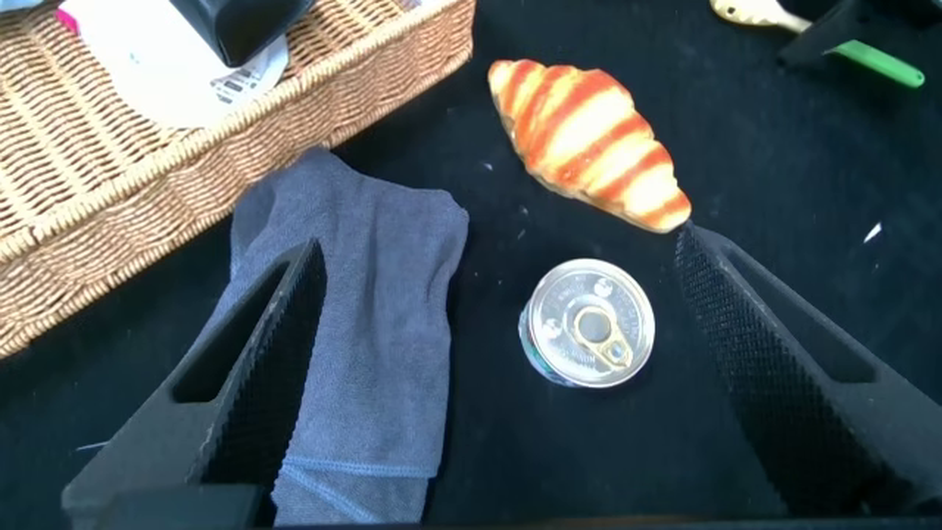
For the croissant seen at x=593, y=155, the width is 7.1 cm.
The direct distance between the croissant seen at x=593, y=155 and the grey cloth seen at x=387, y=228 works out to 12.7 cm.
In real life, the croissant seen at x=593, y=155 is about 12.2 cm long.
